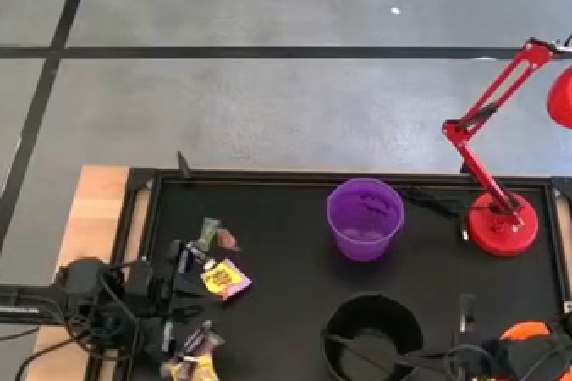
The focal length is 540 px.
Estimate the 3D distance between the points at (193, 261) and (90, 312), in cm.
18.1
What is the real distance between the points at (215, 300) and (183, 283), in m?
0.058
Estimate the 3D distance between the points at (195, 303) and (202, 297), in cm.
1.7
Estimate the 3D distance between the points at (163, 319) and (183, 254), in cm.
11.1
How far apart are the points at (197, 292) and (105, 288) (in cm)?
13.3
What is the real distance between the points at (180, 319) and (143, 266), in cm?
10.0
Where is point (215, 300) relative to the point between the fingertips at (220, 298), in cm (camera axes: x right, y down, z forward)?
-0.7, 0.2, -0.6
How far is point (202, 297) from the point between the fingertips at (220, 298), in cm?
3.1
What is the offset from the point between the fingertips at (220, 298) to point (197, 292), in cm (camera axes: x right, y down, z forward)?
-3.7, -1.0, 0.1
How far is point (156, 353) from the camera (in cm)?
79.2
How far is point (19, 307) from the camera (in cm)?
85.3
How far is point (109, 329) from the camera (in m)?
0.926
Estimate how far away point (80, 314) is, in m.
0.830
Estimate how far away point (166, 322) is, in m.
0.834
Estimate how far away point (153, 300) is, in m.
0.827
